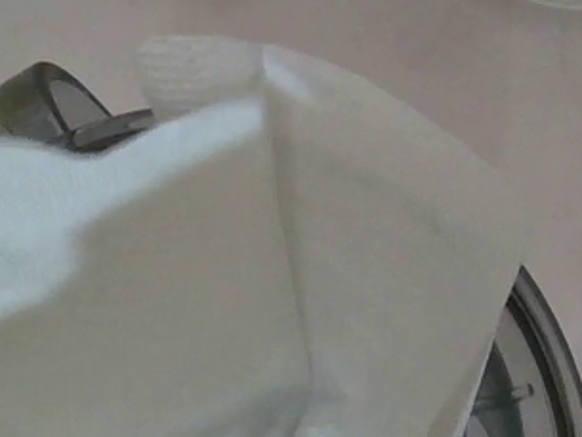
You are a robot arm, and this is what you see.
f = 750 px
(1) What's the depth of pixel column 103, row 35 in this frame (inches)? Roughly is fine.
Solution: Approx. 12 inches.
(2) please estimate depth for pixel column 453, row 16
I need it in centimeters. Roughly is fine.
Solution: Approx. 27 centimeters.
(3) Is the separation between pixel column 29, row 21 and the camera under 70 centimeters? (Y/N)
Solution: Y.
